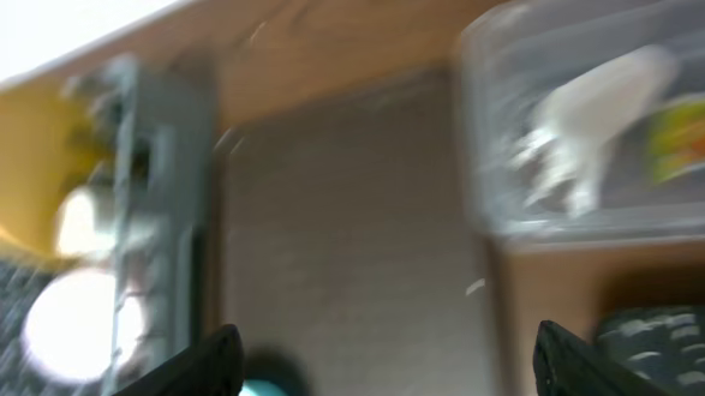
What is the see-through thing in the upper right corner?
A clear plastic container
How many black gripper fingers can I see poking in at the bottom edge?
Two
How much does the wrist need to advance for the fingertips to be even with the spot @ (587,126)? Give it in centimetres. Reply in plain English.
The fingertips would come level with the spot @ (587,126) after a forward move of 19.9 cm.
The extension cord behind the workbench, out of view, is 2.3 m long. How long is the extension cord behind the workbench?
The extension cord is 2.3 m long.
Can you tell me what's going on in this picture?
It is a blurry view of a brown surface with a grey-brown flat area in the middle, a plastic container holding a white item and a colourful item on the right, a grey structure with something yellow on the left, and dark gripper fingers at the bottom.
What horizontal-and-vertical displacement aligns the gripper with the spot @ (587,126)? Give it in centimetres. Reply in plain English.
For a straight-on approach to the spot @ (587,126), shift the end effector 14.3 cm to the right and 1.5 cm up.
